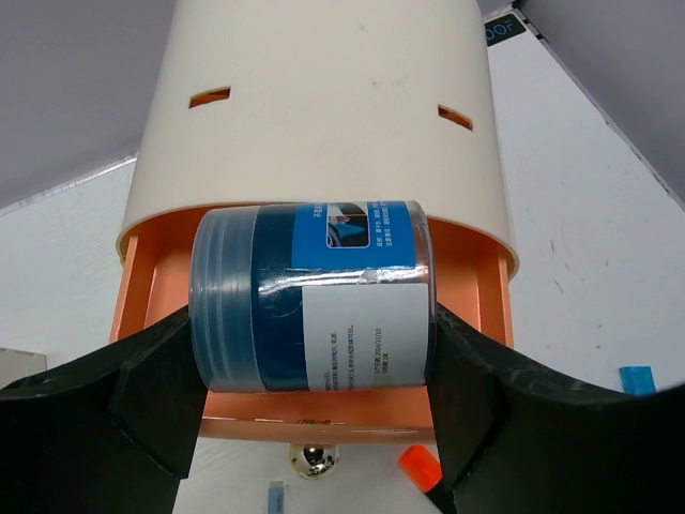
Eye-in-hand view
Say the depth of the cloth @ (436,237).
I don't see the cloth anywhere in the frame.
Tell me how far into the scene the white label @ (310,311) sits, measured from the camera.
about 10.7 centimeters
